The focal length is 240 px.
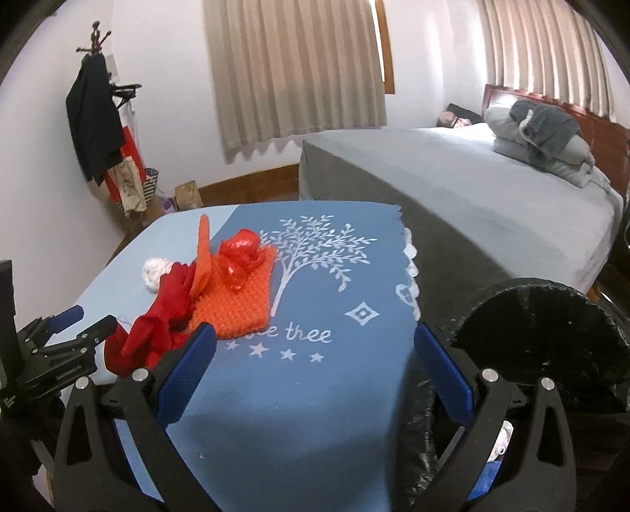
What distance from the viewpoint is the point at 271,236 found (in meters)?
0.386

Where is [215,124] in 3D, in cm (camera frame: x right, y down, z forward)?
(-86.5, -114.2, 170.2)

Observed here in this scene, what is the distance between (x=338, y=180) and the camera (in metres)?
1.146

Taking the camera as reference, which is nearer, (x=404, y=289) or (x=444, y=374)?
(x=444, y=374)

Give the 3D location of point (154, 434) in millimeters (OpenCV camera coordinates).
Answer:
(-41, 44, 38)

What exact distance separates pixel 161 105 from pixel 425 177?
2.095 m

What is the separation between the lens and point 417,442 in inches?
4.48

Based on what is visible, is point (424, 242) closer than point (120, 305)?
No

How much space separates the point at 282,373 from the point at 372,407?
83mm

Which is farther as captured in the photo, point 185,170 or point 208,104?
point 185,170

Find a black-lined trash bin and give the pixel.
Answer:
(542,327)

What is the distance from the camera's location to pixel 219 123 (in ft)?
5.609

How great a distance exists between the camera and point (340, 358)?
0.662 ft

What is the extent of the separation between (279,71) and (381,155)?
1418 millimetres

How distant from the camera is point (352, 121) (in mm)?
1967

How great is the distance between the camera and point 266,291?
0.263 meters

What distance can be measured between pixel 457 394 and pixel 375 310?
177 millimetres

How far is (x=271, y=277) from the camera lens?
29.9 cm
